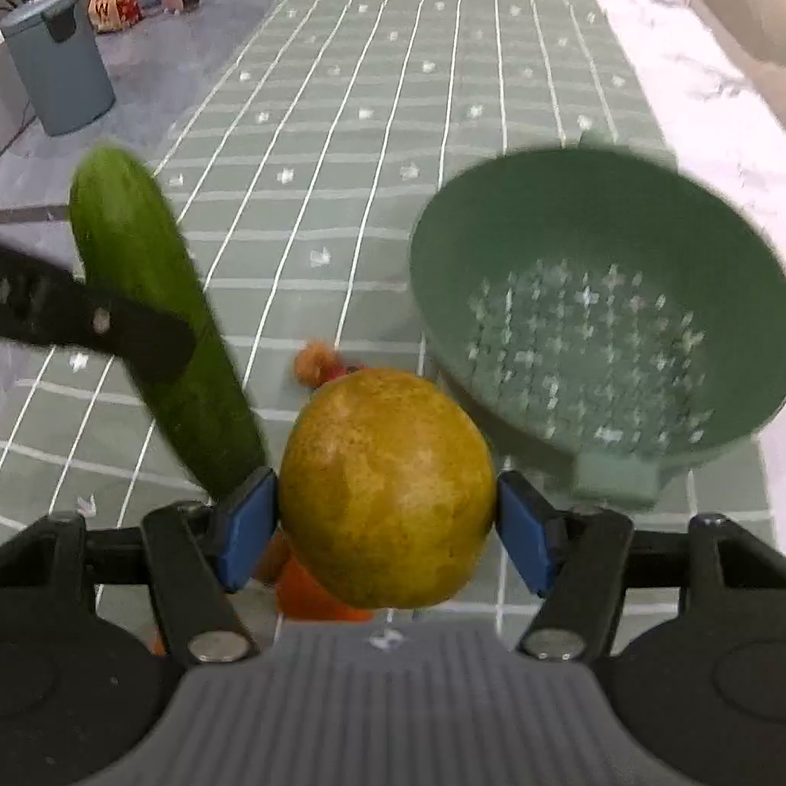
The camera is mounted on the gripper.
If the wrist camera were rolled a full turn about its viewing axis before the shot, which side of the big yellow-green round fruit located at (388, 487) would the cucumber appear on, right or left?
Left.

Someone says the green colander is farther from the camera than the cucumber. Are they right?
Yes.

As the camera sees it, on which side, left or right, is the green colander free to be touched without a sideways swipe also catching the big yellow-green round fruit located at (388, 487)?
Right.

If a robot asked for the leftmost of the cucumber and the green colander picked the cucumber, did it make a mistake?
No.

